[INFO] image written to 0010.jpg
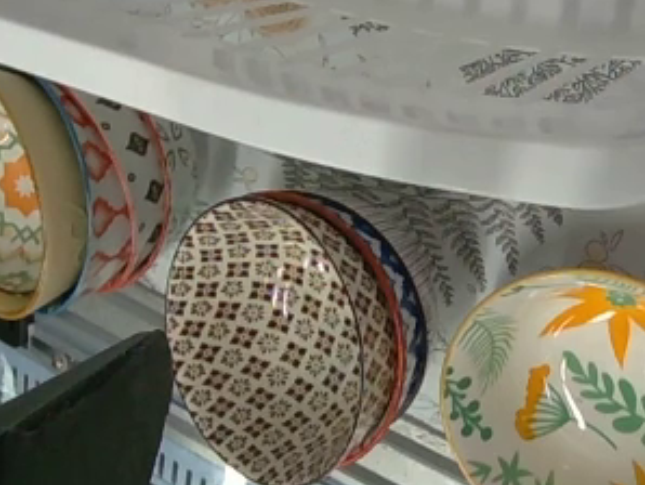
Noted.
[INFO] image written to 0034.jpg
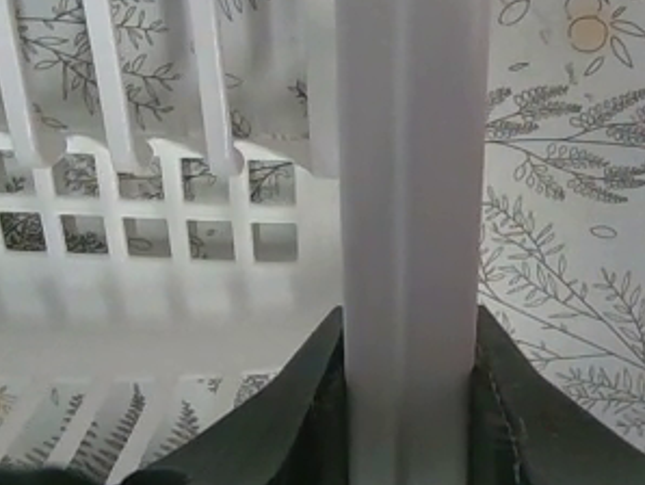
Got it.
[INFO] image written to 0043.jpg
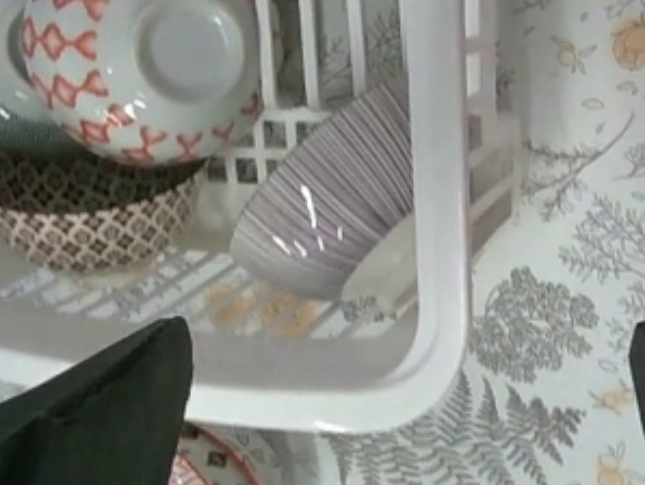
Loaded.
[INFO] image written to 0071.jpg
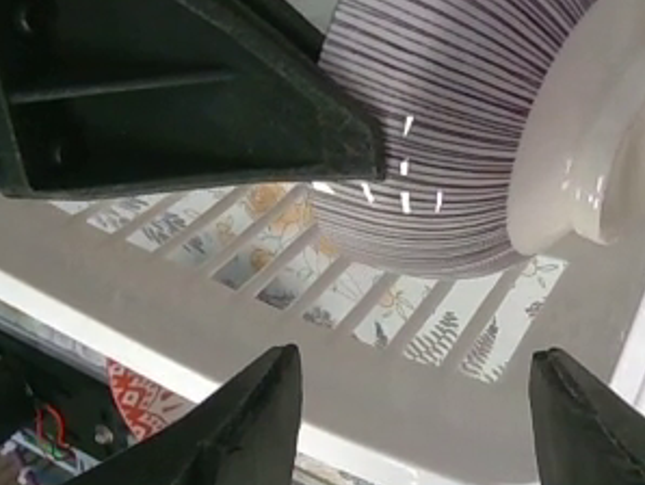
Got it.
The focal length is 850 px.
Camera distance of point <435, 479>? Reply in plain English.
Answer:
9.7 inches, roughly.
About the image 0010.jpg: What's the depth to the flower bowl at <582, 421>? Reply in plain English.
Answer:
About 14.3 inches.
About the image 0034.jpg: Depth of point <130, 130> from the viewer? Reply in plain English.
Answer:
The depth is 9.8 inches.
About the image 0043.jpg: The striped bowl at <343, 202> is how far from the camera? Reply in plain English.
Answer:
Close to 12.0 inches.
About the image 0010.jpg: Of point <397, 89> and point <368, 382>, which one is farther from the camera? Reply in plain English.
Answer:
Point <368, 382> lies farther out.
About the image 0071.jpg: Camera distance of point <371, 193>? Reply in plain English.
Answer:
Point <371, 193> sits about 7.2 inches away.
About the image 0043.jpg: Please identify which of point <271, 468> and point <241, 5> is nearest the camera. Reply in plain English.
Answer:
Point <241, 5> is closest.
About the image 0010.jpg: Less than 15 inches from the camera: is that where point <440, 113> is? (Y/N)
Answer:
Y
